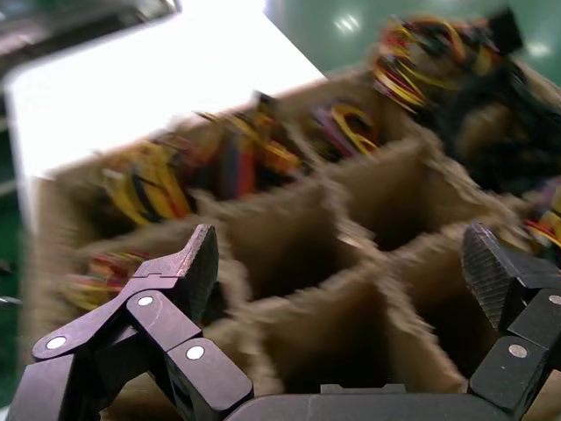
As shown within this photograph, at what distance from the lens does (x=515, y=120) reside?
30.2 cm

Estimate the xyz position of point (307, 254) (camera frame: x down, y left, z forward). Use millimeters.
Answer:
(39, -24, 335)

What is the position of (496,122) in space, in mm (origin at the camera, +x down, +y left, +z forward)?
(-74, -182, 307)

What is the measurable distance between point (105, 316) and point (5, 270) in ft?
5.500

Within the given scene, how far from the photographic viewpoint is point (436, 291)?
0.926 ft

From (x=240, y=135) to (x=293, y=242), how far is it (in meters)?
0.098

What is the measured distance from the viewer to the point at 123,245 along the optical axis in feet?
0.919

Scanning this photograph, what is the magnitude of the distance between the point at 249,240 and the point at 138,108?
550 mm

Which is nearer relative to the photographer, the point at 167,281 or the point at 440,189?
the point at 167,281

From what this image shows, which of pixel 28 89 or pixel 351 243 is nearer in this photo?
pixel 351 243

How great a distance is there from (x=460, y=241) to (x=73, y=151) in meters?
0.673

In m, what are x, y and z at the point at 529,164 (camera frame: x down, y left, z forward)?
(-0.037, -0.201, 0.290)

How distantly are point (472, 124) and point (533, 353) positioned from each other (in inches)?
10.83

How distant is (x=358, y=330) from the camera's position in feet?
0.915

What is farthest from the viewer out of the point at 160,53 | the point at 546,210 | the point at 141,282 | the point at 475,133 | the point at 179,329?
the point at 160,53

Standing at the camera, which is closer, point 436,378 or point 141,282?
point 141,282

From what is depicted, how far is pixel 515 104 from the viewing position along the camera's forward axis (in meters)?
0.296

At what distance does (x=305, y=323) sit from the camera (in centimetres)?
24.6

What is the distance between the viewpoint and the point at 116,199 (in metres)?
0.284

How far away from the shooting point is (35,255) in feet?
0.874

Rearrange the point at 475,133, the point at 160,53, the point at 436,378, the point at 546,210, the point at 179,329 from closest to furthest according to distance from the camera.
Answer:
the point at 179,329 → the point at 436,378 → the point at 546,210 → the point at 475,133 → the point at 160,53

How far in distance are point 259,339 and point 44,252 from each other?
15.9 centimetres

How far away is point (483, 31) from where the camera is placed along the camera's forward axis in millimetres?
304
